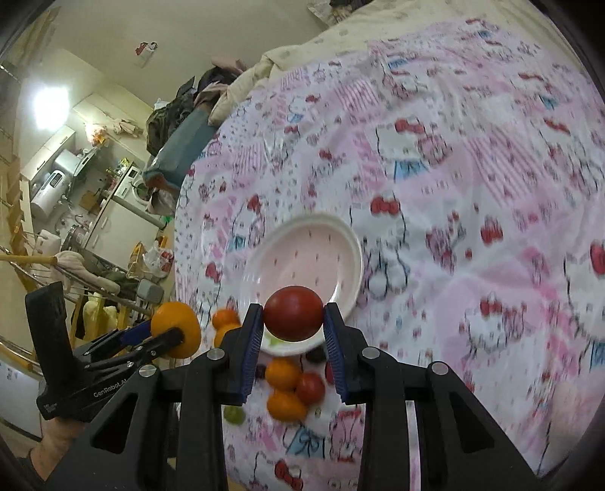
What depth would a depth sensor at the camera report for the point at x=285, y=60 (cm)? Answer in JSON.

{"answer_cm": 68.9}

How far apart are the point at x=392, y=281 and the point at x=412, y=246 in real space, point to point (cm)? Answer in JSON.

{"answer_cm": 4.6}

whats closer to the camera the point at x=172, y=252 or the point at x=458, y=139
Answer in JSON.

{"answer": "point at x=458, y=139"}

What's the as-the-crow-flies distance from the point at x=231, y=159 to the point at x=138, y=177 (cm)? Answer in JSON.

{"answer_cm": 262.8}

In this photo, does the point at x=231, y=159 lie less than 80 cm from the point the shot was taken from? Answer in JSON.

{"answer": true}

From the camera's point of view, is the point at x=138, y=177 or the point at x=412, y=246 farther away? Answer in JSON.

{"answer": "point at x=138, y=177"}

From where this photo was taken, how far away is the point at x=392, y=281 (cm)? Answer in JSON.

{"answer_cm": 23.5}

